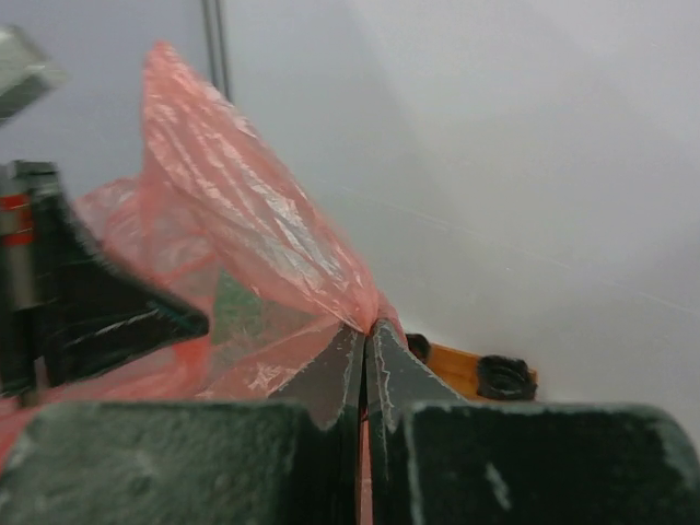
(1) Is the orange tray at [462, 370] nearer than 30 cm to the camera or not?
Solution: no
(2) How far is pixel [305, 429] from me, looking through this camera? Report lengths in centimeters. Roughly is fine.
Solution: 4
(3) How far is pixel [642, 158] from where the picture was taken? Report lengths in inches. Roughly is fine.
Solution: 22
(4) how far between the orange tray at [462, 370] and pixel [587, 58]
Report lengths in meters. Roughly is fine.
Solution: 0.49
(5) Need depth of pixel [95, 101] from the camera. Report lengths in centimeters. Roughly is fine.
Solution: 76
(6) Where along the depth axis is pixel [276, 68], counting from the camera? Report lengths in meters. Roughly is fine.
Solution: 0.84
